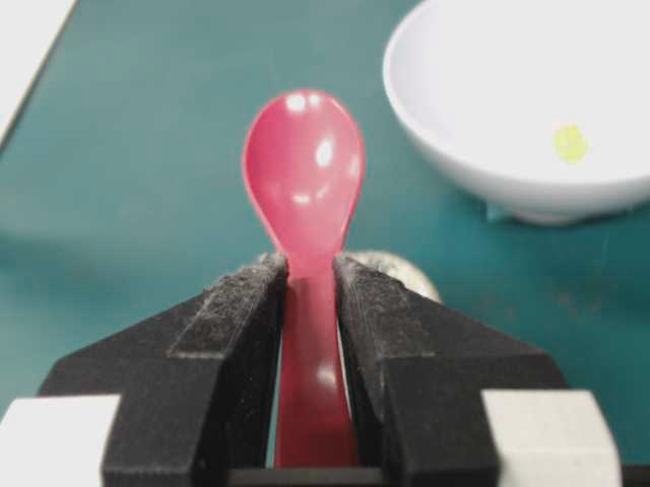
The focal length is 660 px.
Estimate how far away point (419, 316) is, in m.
0.106
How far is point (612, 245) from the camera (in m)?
0.294
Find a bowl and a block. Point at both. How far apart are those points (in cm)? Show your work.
Bowl: at (509, 70), depth ~ 34.7 cm
Block: at (571, 142), depth ~ 32.1 cm
Gap across the image ~ 4.8 cm
Depth gap = 34.7 - 32.1 = 2.6 cm
Total distance = sqrt(gap across the image**2 + depth gap**2) = sqrt(4.8**2 + 2.6**2) = 5.5 cm
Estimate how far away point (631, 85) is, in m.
0.324
